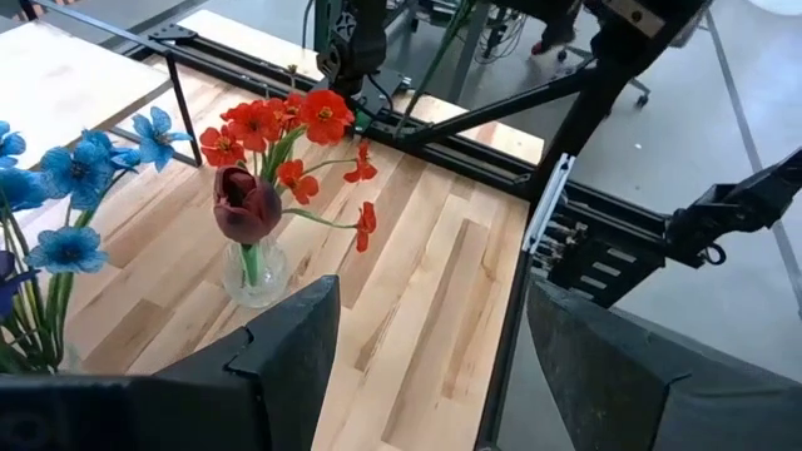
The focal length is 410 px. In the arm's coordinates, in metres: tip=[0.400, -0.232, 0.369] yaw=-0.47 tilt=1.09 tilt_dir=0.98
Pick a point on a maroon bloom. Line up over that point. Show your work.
Maroon bloom: pixel (238, 206)
Where the gripper would land: below the picture
Gap right in the picture ≈ -0.080 m
Gap up in the picture ≈ 0.084 m
Picture right, in the arm's axes = (cos(yaw), sin(yaw)) = (cos(-0.47), sin(-0.47)) = (0.892, -0.453)
Picture up, in the arm's axes = (-sin(yaw), cos(yaw)) = (0.453, 0.892)
Move = gap right * picture right + gap up * picture up = -0.080 * (0.892, -0.453) + 0.084 * (0.453, 0.892) = (-0.033, 0.111) m
New position = tip + move = (0.400, -0.232) + (-0.033, 0.111) = (0.367, -0.121) m
Distance to move = sqrt((-0.033)^2 + 0.111^2) = 0.116 m
Lined up to begin with (within 0.02 m)? 0.116 >= 0.02, so no
